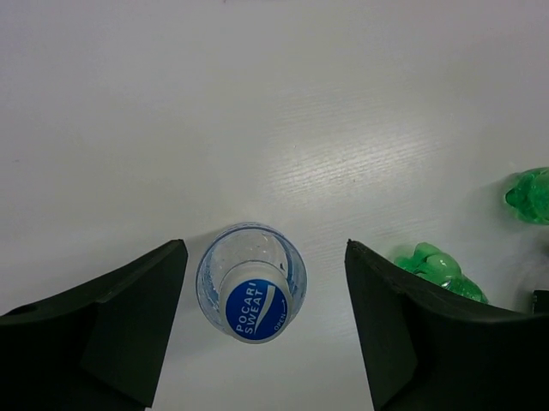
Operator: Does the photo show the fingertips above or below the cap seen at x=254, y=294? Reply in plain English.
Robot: The fingertips appear above the cap seen at x=254, y=294 in the photo.
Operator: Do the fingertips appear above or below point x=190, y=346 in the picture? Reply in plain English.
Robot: In the picture, the fingertips are above point x=190, y=346.
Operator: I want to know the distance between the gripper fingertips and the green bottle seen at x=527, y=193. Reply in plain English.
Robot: Roughly 33.2 cm.
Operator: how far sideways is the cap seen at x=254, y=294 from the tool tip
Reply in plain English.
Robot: Maybe 0.2 cm left.
